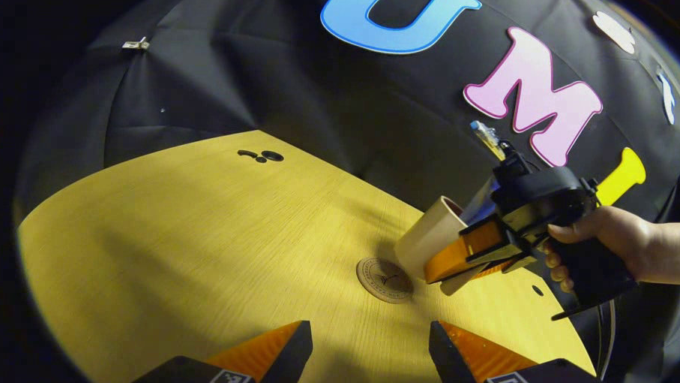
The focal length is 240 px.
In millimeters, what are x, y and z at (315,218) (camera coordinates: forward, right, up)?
(400, -42, -50)

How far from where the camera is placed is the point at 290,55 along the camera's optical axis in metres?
0.510

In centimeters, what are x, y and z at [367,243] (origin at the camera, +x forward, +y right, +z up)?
(39.1, 4.6, -9.9)

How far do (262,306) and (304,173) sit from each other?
392mm

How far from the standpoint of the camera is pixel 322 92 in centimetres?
55.3

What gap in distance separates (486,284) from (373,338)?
0.349 m

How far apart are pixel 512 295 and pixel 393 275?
35.7 centimetres

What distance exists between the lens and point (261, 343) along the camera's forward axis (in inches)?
4.00

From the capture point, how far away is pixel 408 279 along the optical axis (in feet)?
1.087

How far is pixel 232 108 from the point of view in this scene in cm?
58.9

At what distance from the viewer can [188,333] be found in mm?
139

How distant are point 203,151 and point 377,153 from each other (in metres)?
0.414

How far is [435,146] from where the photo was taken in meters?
0.546

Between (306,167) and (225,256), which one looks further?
(306,167)

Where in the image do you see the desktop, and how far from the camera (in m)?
(195, 245), 0.234 m

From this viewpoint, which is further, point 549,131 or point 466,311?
point 549,131

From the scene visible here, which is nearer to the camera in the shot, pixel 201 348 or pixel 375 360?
pixel 201 348

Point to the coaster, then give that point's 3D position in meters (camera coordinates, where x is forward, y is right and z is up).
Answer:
[384, 279], at (0.309, 0.061, -0.139)

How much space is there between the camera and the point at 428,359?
0.635 ft
